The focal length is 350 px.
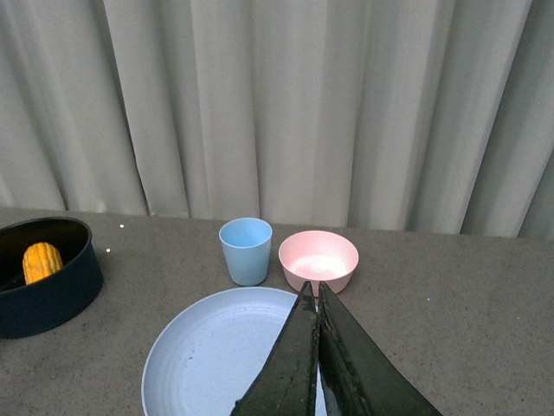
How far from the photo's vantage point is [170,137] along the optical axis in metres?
0.61

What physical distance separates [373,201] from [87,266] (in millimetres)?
494

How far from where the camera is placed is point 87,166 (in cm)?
67.5

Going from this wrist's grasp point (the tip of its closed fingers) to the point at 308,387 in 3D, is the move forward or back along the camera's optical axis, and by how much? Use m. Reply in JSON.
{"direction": "back", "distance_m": 0.037}

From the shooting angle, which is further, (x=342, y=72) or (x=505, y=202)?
(x=505, y=202)

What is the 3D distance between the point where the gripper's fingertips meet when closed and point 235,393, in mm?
324

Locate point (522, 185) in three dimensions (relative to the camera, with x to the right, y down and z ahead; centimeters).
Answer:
(42.2, -4.5, 58.9)

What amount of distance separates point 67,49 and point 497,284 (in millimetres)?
764

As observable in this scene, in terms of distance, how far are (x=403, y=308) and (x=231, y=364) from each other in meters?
0.25

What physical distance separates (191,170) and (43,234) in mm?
265

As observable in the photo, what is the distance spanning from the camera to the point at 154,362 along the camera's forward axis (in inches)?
15.04

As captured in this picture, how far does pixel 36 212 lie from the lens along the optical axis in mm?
725

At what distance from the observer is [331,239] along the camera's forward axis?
56.7 centimetres

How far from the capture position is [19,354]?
42.9 centimetres

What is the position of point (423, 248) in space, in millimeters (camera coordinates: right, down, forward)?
(259, 64, 609)

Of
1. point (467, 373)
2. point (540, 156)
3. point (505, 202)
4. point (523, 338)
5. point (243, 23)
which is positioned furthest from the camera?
point (505, 202)

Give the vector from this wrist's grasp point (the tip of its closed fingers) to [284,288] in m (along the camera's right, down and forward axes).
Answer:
(0.002, 0.093, 0.423)

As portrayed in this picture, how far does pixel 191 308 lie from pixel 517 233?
0.61 m

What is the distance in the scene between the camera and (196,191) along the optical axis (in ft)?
2.23

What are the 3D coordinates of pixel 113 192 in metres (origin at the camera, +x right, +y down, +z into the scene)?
(-0.329, -0.039, 0.690)

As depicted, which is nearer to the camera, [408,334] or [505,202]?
[408,334]

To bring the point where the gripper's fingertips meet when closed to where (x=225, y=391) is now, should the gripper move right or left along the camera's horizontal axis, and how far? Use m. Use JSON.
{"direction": "left", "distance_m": 0.064}

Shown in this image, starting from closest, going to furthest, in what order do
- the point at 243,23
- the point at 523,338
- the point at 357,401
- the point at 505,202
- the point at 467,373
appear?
the point at 357,401 → the point at 467,373 → the point at 523,338 → the point at 243,23 → the point at 505,202

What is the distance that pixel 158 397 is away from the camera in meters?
0.36

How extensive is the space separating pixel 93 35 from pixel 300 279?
19.36 inches

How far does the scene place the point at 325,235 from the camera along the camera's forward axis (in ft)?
1.87

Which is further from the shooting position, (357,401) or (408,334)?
(408,334)
